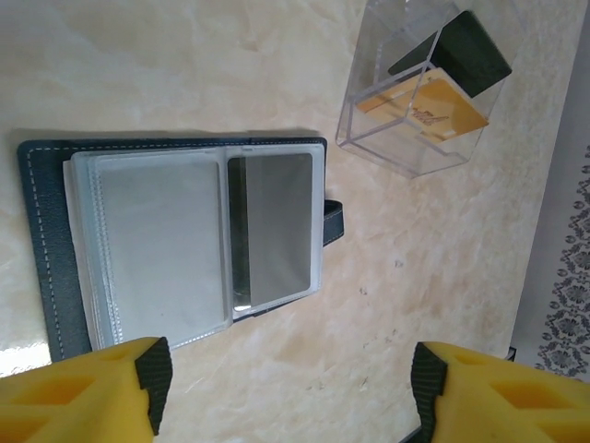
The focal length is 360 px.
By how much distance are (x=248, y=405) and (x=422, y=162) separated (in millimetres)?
233

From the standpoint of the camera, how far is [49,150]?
134mm

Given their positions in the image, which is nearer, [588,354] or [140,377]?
[140,377]

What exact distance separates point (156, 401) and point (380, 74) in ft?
0.726

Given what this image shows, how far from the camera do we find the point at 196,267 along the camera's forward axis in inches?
6.96

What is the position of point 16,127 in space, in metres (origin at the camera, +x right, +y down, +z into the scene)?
(-0.098, -0.035, 0.129)

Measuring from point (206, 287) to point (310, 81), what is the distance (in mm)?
133

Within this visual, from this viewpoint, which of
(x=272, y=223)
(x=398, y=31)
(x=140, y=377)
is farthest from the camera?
(x=398, y=31)

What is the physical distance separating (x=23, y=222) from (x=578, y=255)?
0.749 metres

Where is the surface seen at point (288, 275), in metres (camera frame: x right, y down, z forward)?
(0.000, 0.031, 0.219)

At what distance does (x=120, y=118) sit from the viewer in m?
0.151

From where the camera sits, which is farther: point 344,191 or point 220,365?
point 344,191

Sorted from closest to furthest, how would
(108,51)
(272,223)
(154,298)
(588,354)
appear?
(108,51)
(154,298)
(272,223)
(588,354)

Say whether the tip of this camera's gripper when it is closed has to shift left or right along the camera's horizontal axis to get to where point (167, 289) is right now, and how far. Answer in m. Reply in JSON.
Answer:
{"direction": "left", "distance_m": 0.057}

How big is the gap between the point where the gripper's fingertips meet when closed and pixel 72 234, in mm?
104

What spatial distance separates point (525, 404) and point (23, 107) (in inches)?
6.76

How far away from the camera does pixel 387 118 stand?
0.249 metres

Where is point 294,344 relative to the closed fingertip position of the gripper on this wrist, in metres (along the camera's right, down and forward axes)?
(0.003, 0.049, 0.159)

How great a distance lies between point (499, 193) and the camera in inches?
18.34

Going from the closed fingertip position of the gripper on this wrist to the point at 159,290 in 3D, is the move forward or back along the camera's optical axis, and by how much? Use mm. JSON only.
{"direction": "forward", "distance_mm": 72}

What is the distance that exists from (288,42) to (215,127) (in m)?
0.067

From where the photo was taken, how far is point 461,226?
1.325ft

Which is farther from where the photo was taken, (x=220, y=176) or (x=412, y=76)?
(x=412, y=76)

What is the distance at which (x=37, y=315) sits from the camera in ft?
0.473

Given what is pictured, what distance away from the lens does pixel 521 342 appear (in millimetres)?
664

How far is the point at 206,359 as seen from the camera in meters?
0.204

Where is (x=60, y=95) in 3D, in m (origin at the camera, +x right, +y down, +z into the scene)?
(-0.086, -0.049, 0.136)
